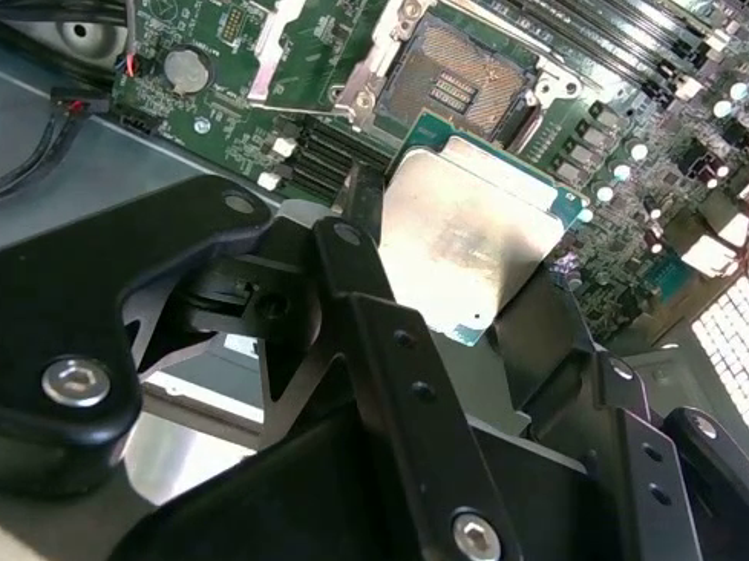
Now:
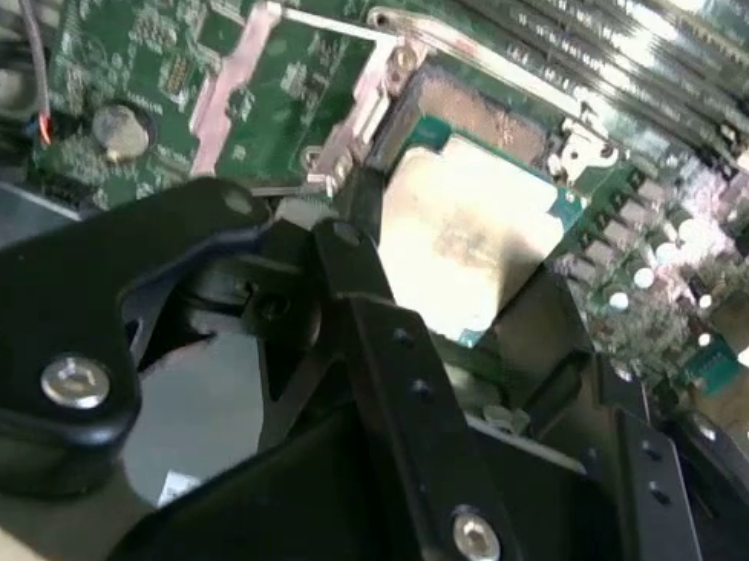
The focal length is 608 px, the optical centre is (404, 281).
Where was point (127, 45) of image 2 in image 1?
[195, 0]
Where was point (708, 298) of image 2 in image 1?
[658, 211]
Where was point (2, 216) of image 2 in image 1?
[88, 142]
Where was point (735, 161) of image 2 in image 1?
[673, 93]
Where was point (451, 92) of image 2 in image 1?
[448, 38]
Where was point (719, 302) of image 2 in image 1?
[668, 218]
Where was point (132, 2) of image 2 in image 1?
out of view
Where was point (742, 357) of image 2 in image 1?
[686, 259]
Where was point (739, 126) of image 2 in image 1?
[675, 64]
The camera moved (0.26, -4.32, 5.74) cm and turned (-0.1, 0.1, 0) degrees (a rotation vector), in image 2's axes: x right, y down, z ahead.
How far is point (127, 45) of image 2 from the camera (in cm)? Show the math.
Match in image 1: (195, 0)
Lens distortion: small
With the camera's turn undone = (195, 0) rotated by (0.1, -0.1, 0) degrees = (194, -1)
Shift in x = 194 - 127 = 67 px
Pixels from centre = 194 - 404 = -210 px
Depth = (focal length · move right - pixels from centre · move ahead) / shift = (608 · 0.26 - (-210) · 5.74) / 67 = (158.08 - (-1205.4)) / 67 = 1363.48 / 67 = 20.4 cm
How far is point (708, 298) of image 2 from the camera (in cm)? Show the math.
Match in image 1: (658, 211)
Lens distortion: small
With the camera's turn undone = (658, 211) rotated by (0.1, -0.1, 0) degrees = (657, 210)
Shift in y = 210 - 298 = -88 px
Pixels from centre = 210 - 281 = -71 px
Depth = (focal length · move down - pixels from centre · move ahead) / shift = (608 · (-4.32) - (-71) · 5.74) / (-88) = (-2626.56 - (-407.54)) / (-88) = -2219.02 / (-88) = 25.2 cm
